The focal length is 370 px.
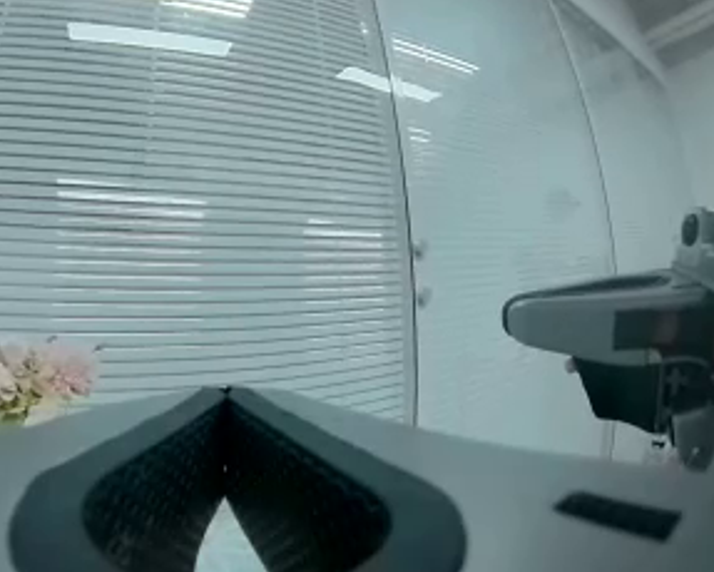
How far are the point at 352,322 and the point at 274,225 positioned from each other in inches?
9.11

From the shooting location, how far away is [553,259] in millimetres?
1143

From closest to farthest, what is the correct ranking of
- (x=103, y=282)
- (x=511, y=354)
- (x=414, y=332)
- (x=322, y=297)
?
(x=103, y=282), (x=322, y=297), (x=414, y=332), (x=511, y=354)

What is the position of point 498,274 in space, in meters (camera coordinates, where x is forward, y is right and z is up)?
(0.972, 0.351, 0.021)

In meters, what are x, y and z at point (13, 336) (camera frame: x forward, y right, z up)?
(0.391, -0.471, -0.098)

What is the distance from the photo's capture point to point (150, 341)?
20.19 inches

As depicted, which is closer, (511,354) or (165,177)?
(165,177)

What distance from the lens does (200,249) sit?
1.828 feet

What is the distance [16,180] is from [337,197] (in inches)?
22.10

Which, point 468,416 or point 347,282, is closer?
point 347,282

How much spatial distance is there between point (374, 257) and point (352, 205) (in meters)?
0.111

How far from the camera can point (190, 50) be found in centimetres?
54.0

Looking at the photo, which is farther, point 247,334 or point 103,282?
point 247,334

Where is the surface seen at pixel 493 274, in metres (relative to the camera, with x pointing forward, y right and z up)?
(0.959, 0.334, 0.022)

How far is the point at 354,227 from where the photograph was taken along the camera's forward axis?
2.391 feet

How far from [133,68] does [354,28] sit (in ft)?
1.728

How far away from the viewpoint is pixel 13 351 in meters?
0.219

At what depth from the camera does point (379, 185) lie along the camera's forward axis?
2.515 ft

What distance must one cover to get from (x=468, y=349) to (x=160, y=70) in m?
0.861

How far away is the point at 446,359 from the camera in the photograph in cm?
85.4

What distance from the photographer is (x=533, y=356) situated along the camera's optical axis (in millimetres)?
1061

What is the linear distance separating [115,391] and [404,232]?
608 millimetres

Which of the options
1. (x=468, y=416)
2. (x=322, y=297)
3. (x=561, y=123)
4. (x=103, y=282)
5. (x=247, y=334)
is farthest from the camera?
(x=561, y=123)
